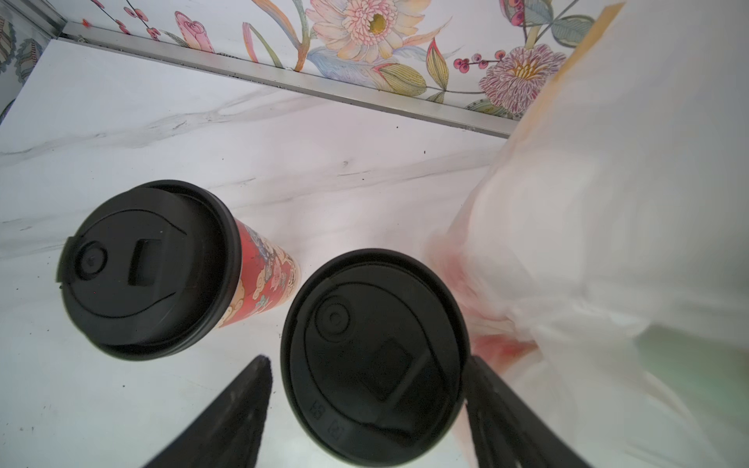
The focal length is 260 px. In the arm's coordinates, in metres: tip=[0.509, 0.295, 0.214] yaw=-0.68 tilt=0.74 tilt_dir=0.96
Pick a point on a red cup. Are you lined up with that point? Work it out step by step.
Red cup: at (372, 356)
Where the gripper would land, going straight down: (369, 364)
Gap right in the image ≈ 0.002 m
Gap up in the image ≈ 0.003 m
Image right, in the arm's axes = (cos(yaw), sin(yaw)) = (cos(-0.68), sin(-0.68)) = (0.778, -0.629)
Image up, in the arm's axes = (-sin(yaw), cos(yaw)) = (0.629, 0.778)
Move = gap right × image right + gap up × image up = 0.002 × (0.778, -0.629) + 0.003 × (0.629, 0.778) = (0.003, 0.001) m
New position = tip + move = (0.509, 0.295) + (0.003, 0.001) = (0.512, 0.296) m
Distance to move = √(0.003² + 0.001²) = 0.003 m
Lined up (within 0.02 m)? 0.003 < 0.02, so yes
